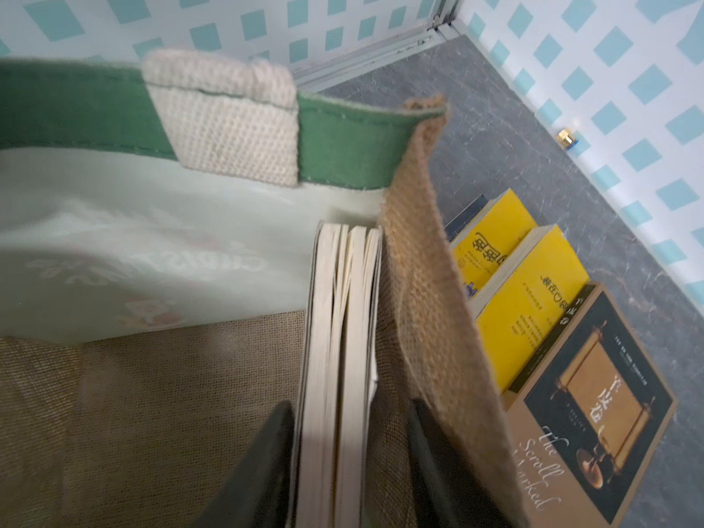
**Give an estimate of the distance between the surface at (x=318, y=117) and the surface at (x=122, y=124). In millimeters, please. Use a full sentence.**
The 3D distance between the surface at (x=318, y=117) and the surface at (x=122, y=124) comes to 49 millimetres.

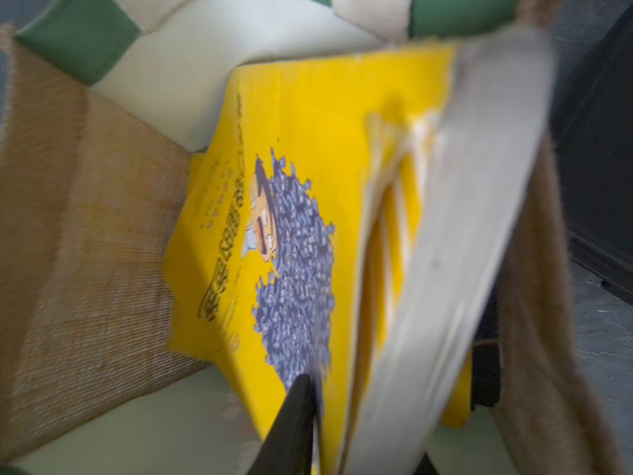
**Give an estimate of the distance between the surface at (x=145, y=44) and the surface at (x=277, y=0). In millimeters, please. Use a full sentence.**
The 3D distance between the surface at (x=145, y=44) and the surface at (x=277, y=0) comes to 81 millimetres.

